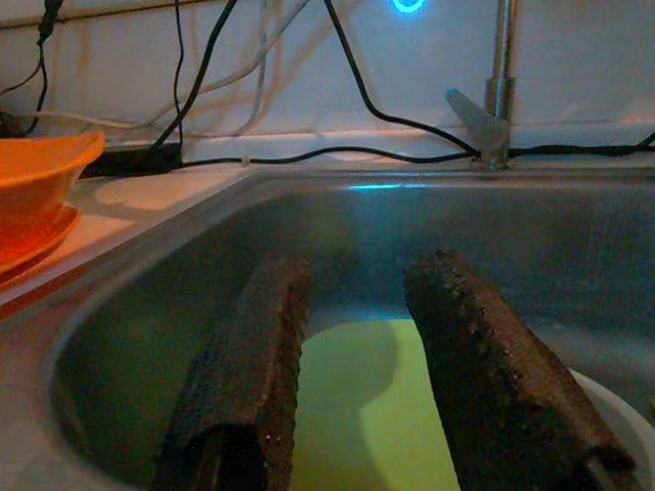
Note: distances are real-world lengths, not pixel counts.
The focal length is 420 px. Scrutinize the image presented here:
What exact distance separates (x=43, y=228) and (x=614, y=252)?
0.455 meters

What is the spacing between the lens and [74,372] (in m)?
0.180

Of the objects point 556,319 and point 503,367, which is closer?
point 503,367

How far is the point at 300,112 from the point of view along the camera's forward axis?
50.3cm

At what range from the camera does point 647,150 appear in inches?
15.99

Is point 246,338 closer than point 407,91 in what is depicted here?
Yes

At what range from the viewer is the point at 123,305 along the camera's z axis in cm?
23.6

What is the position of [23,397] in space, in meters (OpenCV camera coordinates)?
(-0.109, 0.056, 0.145)

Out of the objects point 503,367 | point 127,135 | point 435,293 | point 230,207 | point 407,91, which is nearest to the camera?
point 503,367

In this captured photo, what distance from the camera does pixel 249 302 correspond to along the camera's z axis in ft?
0.248

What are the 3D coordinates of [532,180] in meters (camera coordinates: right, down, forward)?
(0.191, -0.055, 0.377)

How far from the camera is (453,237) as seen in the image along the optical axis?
1.329 feet

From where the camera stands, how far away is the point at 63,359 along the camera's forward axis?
0.179 meters

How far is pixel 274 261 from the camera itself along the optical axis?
94 mm

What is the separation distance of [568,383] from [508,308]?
0.016 metres

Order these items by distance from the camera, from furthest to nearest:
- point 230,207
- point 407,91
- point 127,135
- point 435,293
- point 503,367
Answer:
point 127,135 > point 407,91 > point 230,207 > point 435,293 > point 503,367

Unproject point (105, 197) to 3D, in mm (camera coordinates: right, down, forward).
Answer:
(-234, -44, 428)

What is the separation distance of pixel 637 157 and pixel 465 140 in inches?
6.46

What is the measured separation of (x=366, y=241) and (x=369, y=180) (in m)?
0.063

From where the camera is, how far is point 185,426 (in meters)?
0.058

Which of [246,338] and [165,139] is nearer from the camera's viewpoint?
[246,338]

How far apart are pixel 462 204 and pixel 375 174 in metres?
0.092

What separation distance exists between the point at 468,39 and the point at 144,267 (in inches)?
15.10
